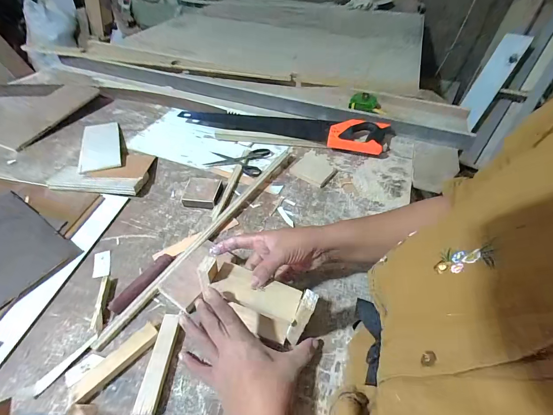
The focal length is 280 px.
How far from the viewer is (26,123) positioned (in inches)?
27.50

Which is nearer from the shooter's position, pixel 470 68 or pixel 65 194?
pixel 65 194

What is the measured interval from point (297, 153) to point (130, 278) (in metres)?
0.442

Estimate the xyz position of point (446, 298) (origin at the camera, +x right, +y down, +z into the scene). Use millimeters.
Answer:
(115, 62, 189)

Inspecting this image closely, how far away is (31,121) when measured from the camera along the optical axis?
703mm

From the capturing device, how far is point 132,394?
32.8 centimetres

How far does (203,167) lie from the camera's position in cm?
62.5

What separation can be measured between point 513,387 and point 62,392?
0.427 metres

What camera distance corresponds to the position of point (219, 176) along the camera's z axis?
608 millimetres

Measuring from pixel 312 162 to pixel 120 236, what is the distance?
0.416 meters

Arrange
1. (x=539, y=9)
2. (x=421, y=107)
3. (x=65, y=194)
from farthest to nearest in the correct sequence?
(x=539, y=9) → (x=421, y=107) → (x=65, y=194)

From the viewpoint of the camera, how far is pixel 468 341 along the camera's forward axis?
6.37 inches

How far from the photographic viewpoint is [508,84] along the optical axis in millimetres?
1436

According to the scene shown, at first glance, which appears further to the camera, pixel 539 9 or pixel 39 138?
pixel 539 9

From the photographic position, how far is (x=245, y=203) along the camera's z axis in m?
0.546

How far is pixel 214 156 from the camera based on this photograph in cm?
64.9

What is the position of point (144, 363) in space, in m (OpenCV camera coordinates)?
(-0.164, 0.194, 0.349)

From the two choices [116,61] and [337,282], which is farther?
[116,61]

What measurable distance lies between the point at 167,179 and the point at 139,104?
360 mm

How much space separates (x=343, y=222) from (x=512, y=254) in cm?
22.3

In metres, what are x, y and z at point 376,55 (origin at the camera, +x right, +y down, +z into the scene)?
(0.427, -0.649, 1.200)

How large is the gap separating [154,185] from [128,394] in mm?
371

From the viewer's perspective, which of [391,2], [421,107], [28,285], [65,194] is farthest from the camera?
[391,2]
